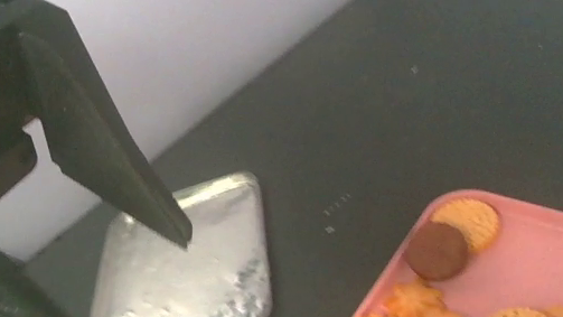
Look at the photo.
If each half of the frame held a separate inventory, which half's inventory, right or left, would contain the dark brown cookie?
right

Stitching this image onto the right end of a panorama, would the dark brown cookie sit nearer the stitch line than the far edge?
no

